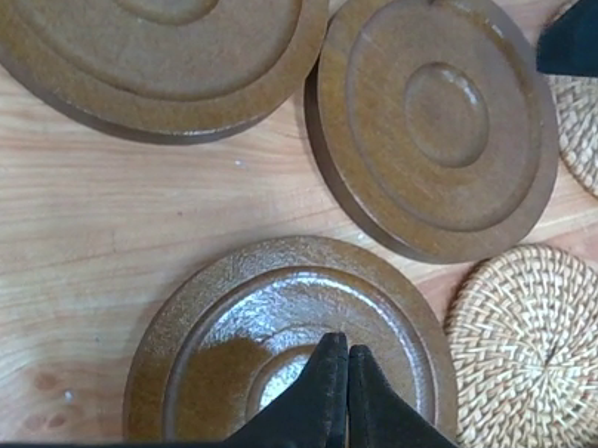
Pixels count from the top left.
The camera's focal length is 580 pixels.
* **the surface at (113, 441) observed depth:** 161 mm
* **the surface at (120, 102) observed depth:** 170 mm
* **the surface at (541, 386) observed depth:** 222 mm
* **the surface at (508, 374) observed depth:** 218 mm
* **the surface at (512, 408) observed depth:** 215 mm
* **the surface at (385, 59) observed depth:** 211 mm
